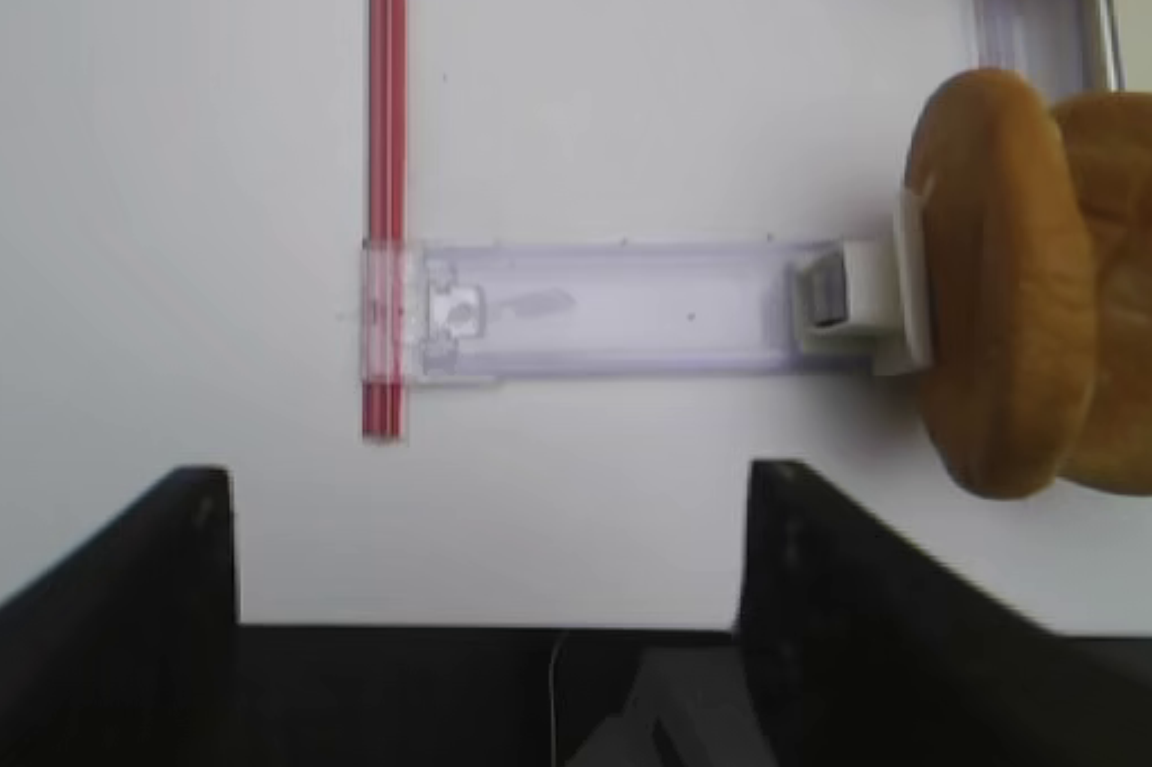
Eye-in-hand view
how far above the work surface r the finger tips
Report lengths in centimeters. 16.7 cm.
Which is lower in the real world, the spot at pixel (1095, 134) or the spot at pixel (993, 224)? The spot at pixel (1095, 134).
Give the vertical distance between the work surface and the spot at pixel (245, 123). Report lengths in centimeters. 0.0 cm.
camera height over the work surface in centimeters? 29.2 cm.
